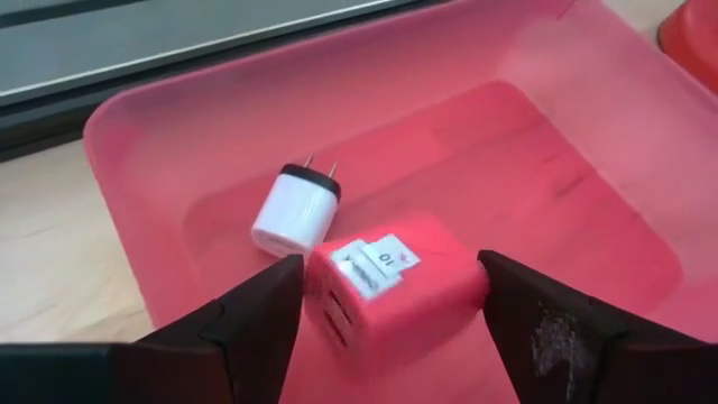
- Is it correct to say that the white plug charger at pixel <294, 211> sits farther from the camera than the red block at pixel <392, 285>?
- yes
- Sweeping a ruler's edge top-to-bottom across the picture, which object does it meet first, the red block at pixel <392, 285> or the white plug charger at pixel <294, 211>?
- the white plug charger
- To turn away from the pink tray at pixel <583, 178>, should the wrist camera pan left or right?
- left
- If you ran a tape measure from the lens to each object, which of the white plug charger at pixel <294, 211> or the red block at pixel <392, 285> would give the larger reading?
- the white plug charger
- With the camera held level facing south, which way from centre lies the pink tray at pixel <583, 178>, west or east?
- west
